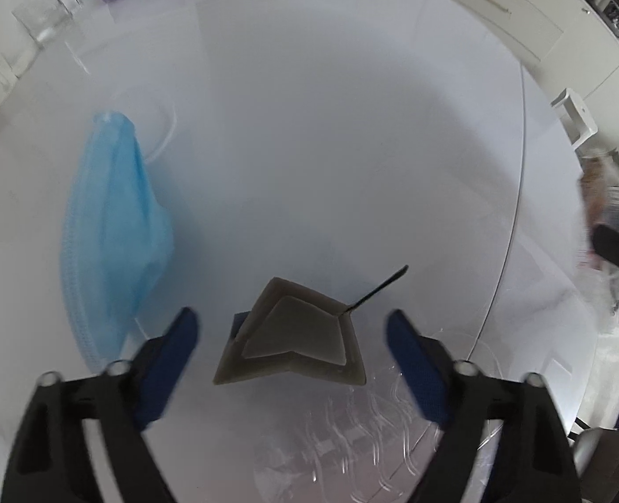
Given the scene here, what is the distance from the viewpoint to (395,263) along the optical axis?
15.5cm

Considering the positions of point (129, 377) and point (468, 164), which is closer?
point (129, 377)

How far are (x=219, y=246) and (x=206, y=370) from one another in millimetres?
73

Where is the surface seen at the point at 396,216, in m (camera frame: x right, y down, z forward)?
(0.053, -0.021, 0.160)

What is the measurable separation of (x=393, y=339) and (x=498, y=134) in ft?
0.673

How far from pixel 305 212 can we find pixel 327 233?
18 millimetres

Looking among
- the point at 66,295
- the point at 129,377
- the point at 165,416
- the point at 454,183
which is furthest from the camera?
the point at 454,183

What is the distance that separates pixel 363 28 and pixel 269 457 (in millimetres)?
352

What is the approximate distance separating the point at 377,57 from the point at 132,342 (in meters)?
0.284

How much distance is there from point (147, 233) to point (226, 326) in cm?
6.6

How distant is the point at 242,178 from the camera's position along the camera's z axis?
6.24 inches

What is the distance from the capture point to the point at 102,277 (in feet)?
0.310

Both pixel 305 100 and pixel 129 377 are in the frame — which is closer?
pixel 129 377

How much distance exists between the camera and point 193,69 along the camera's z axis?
0.568 ft

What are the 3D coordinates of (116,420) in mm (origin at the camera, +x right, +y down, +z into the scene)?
(-48, 44, 46)

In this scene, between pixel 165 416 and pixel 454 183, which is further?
pixel 454 183

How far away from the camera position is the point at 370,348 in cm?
14.6

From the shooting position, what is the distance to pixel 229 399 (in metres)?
0.136

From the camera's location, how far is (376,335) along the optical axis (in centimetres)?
14.7

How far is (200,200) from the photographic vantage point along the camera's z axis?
0.507 ft

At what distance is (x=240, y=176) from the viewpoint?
0.159 meters

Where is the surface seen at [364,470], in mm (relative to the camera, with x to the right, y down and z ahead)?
(38, 142, 132)

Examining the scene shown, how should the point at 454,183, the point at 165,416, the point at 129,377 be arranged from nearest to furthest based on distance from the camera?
the point at 129,377, the point at 165,416, the point at 454,183
